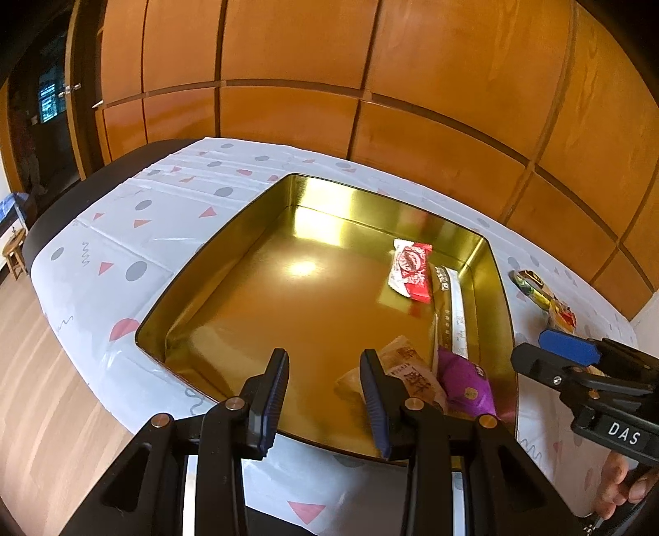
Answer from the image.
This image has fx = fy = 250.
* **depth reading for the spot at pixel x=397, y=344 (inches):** 8
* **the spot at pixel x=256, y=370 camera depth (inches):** 7
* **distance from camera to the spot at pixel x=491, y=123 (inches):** 13
